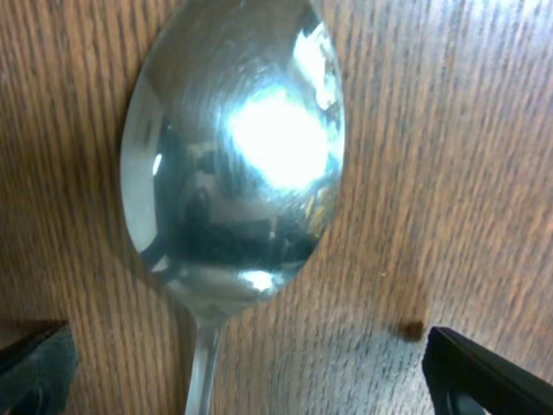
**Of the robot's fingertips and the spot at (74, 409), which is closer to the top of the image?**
The robot's fingertips are nearer the top of the image than the spot at (74, 409).

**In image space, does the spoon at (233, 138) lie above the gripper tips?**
Yes.

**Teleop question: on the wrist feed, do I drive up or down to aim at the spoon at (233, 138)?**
The answer is up.

